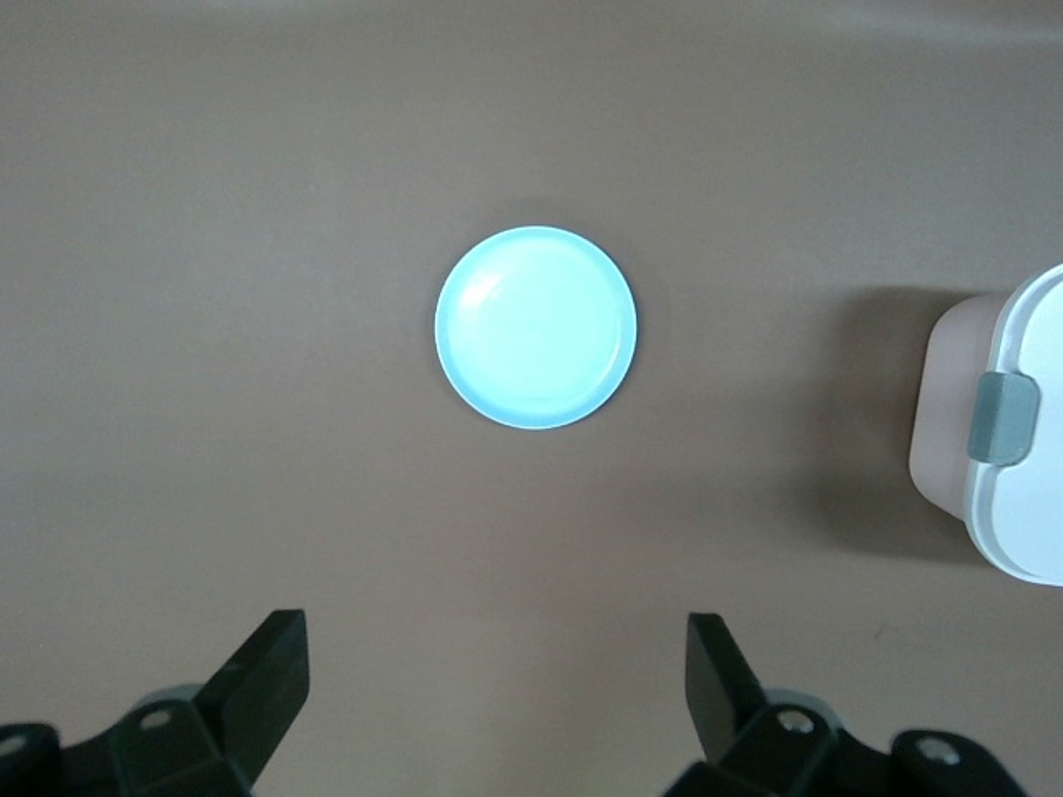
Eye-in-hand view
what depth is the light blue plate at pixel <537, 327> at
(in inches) Roughly 23.8 inches from the viewpoint.
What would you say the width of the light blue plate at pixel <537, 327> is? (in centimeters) Around 18.5 centimeters, I'd say.
